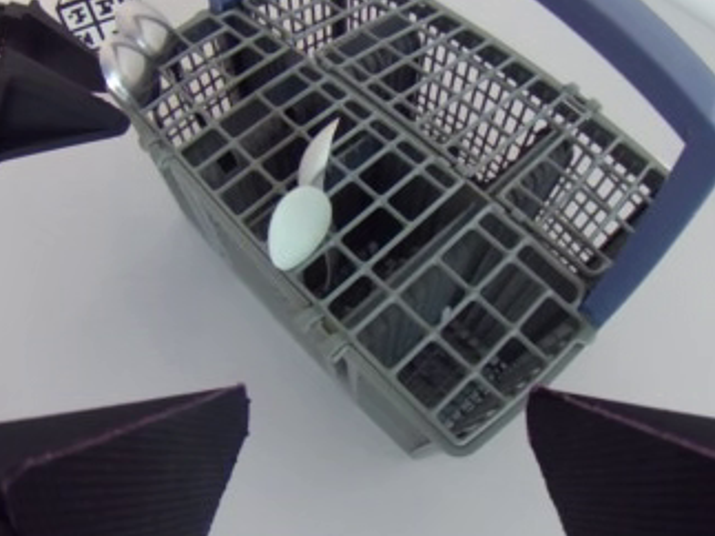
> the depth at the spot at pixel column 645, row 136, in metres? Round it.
approximately 0.34 m
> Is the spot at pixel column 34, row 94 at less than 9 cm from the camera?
no
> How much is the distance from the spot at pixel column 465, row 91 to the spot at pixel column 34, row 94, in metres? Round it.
approximately 0.19 m
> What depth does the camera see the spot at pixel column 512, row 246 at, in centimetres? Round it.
approximately 16 cm
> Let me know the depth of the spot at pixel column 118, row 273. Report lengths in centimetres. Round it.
approximately 29 cm
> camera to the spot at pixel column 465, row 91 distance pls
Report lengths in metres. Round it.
approximately 0.20 m
